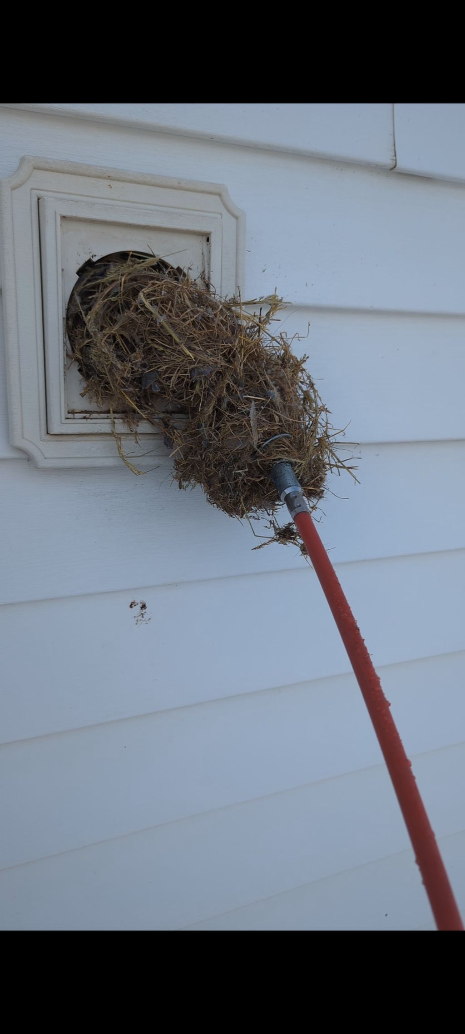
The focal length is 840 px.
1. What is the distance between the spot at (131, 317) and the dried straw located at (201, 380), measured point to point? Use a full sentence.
Between the spot at (131, 317) and the dried straw located at (201, 380), the distance is 73 mm.
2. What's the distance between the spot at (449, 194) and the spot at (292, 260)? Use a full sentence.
distance from the spot at (449, 194) to the spot at (292, 260) is roughly 198 mm
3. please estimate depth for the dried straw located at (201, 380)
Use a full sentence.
The depth of the dried straw located at (201, 380) is 621 mm.
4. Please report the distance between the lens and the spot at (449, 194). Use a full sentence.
Judging by eye, the spot at (449, 194) is 827 mm from the camera.
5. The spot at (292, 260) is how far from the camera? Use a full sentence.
The distance from the camera to the spot at (292, 260) comes out to 752 mm.
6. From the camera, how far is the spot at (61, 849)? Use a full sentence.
The camera sees the spot at (61, 849) at a depth of 739 mm.
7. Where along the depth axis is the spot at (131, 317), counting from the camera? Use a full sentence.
Seen from the camera, the spot at (131, 317) lies at a depth of 632 mm.
